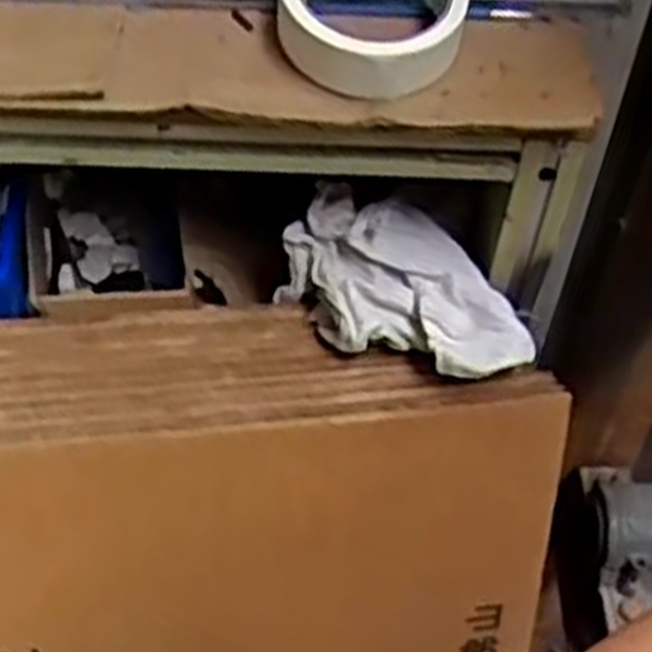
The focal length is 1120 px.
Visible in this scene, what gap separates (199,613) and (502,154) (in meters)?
0.347

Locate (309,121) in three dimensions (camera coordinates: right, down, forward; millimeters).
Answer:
(-9, -104, 574)

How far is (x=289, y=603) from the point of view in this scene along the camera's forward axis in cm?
72.9

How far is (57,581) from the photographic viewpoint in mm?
677

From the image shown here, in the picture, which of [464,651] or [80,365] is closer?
[80,365]

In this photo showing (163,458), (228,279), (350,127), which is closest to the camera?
(350,127)

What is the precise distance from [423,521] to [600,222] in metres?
0.225

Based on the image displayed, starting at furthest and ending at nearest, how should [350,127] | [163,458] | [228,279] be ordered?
1. [228,279]
2. [163,458]
3. [350,127]

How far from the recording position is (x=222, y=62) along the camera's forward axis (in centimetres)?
58.3

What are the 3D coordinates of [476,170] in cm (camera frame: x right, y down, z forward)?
(8.2, -8.5, 61.9)

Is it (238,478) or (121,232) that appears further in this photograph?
(121,232)

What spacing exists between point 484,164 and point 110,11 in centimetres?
21.8

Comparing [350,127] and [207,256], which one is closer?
[350,127]

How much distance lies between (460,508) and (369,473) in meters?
0.070

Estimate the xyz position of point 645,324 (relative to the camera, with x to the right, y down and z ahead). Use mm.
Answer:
(230, -1, 813)

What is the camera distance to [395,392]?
666 mm

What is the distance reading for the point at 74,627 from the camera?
704mm

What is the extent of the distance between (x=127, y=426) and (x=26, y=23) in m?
0.224

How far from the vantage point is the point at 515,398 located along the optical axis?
0.675 metres

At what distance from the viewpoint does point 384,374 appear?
0.673 meters

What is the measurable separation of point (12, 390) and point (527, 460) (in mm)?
316

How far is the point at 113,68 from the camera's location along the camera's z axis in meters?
0.566

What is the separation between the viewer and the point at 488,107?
0.571m
